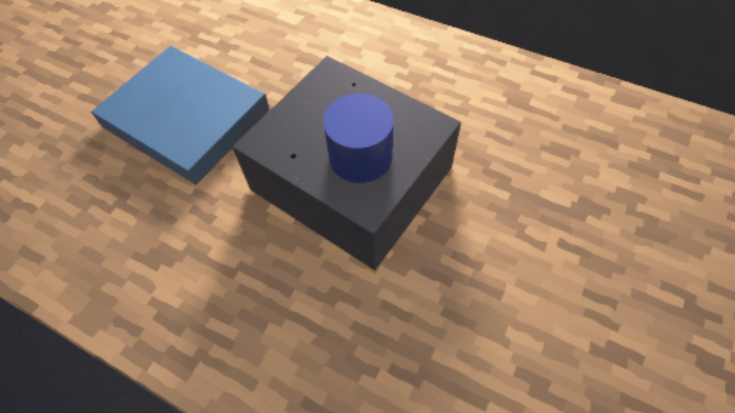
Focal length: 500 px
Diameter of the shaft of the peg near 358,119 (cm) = 5.5
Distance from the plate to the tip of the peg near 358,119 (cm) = 4.9
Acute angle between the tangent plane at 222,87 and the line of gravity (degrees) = 90
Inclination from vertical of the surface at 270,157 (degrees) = 90
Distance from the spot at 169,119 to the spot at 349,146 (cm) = 24.3
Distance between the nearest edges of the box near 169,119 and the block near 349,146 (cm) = 5.0
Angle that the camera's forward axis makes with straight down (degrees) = 30
